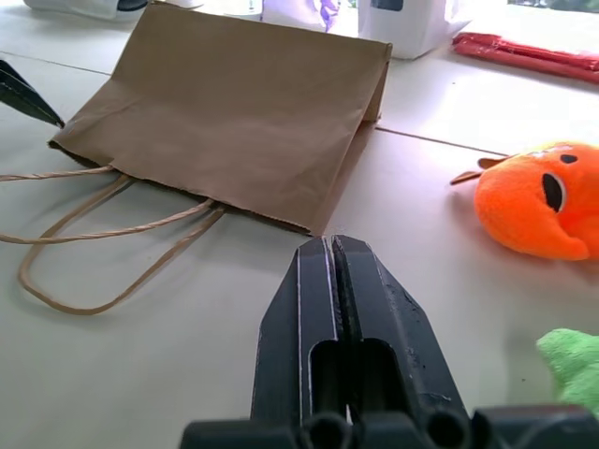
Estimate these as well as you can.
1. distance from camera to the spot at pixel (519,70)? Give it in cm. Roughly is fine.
40 centimetres
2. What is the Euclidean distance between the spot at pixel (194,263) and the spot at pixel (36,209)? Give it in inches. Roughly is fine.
4 inches
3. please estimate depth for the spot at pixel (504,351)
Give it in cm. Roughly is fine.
15 centimetres
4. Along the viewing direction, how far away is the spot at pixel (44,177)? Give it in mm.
233 millimetres
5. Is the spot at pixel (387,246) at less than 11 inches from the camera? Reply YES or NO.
YES
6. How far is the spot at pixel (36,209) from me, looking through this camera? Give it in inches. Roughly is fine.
8 inches
